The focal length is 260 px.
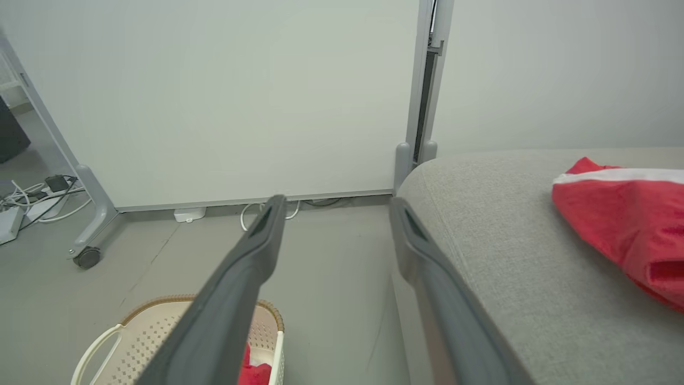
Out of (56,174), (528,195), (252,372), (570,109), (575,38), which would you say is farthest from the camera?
(56,174)

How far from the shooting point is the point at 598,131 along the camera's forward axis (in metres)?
0.745

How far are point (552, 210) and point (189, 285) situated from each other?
2.555 feet

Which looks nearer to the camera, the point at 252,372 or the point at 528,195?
the point at 528,195

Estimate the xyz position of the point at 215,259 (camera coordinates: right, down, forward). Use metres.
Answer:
(-0.355, 0.194, 0.743)

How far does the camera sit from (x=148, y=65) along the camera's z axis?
0.604 meters

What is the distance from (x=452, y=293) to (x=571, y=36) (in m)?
0.843

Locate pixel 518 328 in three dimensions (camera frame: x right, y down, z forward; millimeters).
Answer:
(152, 116, 214)

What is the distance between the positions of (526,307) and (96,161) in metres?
1.035

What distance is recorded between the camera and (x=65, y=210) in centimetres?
97.2

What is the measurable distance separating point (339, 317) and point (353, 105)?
0.522 meters

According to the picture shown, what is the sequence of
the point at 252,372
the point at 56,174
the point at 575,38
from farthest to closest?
the point at 56,174 → the point at 575,38 → the point at 252,372

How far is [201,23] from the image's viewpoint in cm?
56.3

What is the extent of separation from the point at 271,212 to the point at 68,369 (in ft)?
2.552

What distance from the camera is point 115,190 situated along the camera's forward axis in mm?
802

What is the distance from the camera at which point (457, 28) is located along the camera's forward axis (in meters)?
0.589

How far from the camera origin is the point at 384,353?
20.63 inches

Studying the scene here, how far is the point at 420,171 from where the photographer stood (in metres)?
0.464

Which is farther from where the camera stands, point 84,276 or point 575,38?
point 84,276

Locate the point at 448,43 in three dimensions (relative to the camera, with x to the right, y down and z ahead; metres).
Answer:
(0.257, -0.349, 0.609)

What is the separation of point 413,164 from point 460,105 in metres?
0.210

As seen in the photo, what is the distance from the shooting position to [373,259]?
0.720 metres

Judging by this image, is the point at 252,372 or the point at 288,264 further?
the point at 288,264
